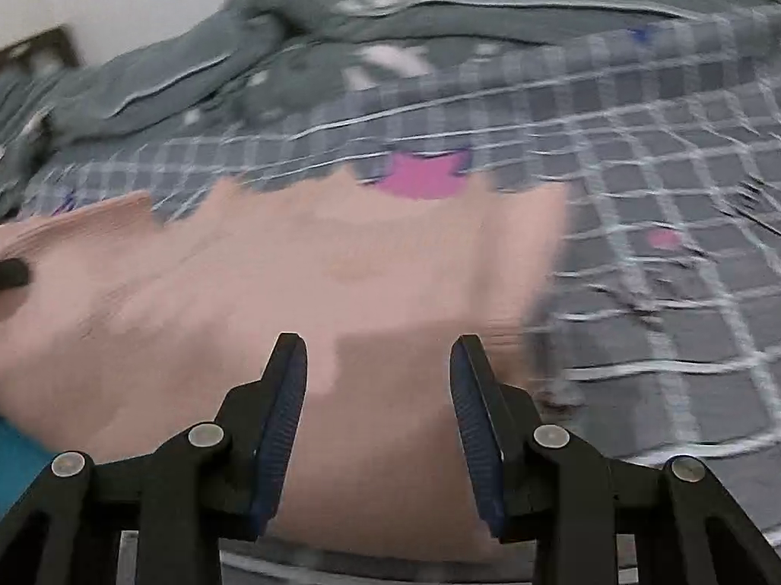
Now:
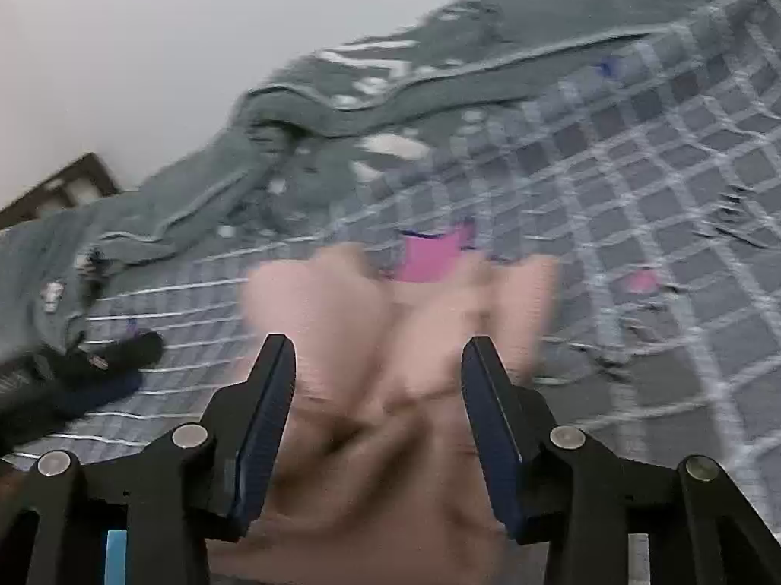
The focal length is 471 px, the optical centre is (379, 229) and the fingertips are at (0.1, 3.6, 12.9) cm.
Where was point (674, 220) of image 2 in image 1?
[694, 192]
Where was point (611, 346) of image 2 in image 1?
[637, 292]
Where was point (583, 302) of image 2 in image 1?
[601, 246]
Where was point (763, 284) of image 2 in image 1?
out of view
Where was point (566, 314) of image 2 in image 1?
[580, 253]
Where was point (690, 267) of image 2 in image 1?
[715, 237]
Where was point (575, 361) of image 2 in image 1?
[596, 300]
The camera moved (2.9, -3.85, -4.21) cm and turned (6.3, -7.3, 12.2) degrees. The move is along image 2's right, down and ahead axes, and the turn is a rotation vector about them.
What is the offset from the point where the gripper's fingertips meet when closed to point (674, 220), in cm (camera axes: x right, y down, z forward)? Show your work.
Match in image 1: (694, 192)
Lens distortion: too large to triangulate
Depth by eye: about 27.6 cm
Right of the camera: about 20.2 cm
Down from the camera: about -0.6 cm
Offset = (right, down, depth) - fingertips = (20.2, -0.6, 27.6) - (0.1, 3.6, 12.9) = (20.1, -4.2, 14.7) cm
Would the fingertips close on that exact spot? no
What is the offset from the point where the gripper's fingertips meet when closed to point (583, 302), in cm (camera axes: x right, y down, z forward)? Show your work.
Match in image 1: (601, 246)
Lens distortion: large, but it has little effect on this depth
Corrected for the turn = (601, 246) rotated by (-6.3, 7.3, -12.2) degrees = (685, 243)
Disparity in x = 685 - 583 = 102 px
Pixels from centre = 685 - 379 = 306 px
Depth = (focal length * move right - pixels from centre * move ahead) / disparity = (471 * 2.9 - 306 * (-4.21)) / 102 = (1365.9 - (-1288.26)) / 102 = 2654.16 / 102 = 26.0 cm
Right of the camera: about 12.3 cm
Down from the camera: about 4.4 cm
Offset = (right, down, depth) - fingertips = (12.3, 4.4, 26.0) - (0.1, 3.6, 12.9) = (12.2, 0.8, 13.1) cm
Would the fingertips close on that exact spot? no
